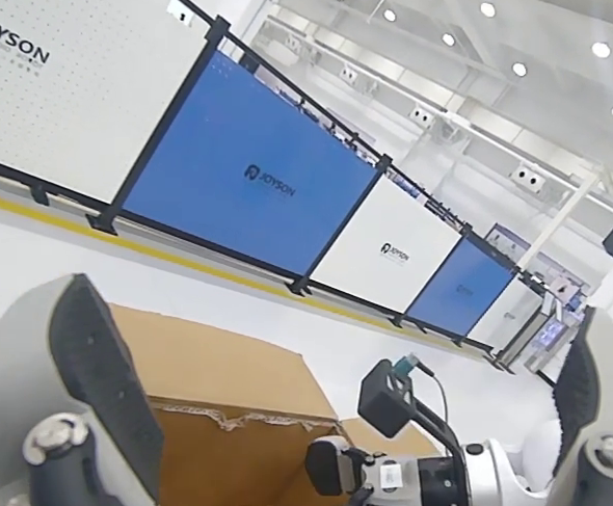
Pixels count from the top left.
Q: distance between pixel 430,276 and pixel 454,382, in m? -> Roughly 1.02 m in a straight line.
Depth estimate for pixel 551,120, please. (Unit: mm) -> Maybe 9544 mm.
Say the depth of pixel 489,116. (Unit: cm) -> 990 cm, roughly.
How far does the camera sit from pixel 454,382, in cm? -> 441 cm.
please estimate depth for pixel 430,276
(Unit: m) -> Depth: 4.69 m.
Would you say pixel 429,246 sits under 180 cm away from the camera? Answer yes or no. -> No
